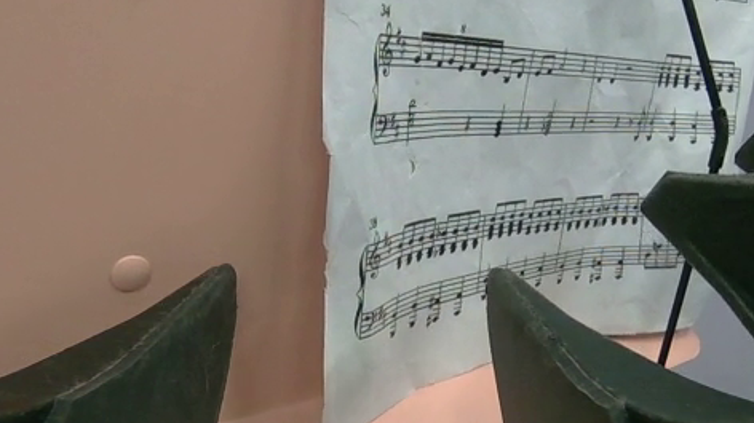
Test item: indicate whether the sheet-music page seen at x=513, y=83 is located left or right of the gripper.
Right
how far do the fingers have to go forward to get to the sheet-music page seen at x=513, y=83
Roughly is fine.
About 7 cm
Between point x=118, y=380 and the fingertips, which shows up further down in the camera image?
Point x=118, y=380
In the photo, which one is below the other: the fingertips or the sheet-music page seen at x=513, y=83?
The fingertips
